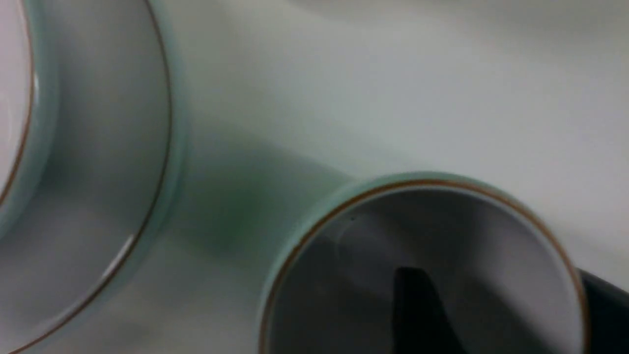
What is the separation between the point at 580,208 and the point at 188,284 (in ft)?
0.515

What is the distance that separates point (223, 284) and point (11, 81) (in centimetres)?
10.4

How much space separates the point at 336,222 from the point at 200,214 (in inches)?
2.04

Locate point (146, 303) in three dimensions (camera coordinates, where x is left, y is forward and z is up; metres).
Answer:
(0.067, 0.169, -0.045)

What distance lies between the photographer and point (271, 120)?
0.560ft

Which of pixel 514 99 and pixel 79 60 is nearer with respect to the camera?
pixel 79 60

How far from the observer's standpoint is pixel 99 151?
0.156m

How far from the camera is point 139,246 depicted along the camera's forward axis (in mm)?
168

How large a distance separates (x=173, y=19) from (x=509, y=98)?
5.23 inches

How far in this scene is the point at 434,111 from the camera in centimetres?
17.5

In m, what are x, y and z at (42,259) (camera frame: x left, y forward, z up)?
(0.098, 0.155, -0.026)

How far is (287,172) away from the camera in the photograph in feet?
0.563

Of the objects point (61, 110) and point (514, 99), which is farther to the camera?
point (514, 99)

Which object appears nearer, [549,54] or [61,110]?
[61,110]

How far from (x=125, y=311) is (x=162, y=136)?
6.8 centimetres

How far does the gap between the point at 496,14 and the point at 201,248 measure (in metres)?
0.146

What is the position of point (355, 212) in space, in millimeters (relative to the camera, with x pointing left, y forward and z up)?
(-12, 170, -11)

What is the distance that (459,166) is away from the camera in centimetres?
17.6

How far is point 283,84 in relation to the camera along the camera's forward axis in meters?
0.171

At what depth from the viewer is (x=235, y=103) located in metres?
0.170

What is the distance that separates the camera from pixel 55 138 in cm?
15.6
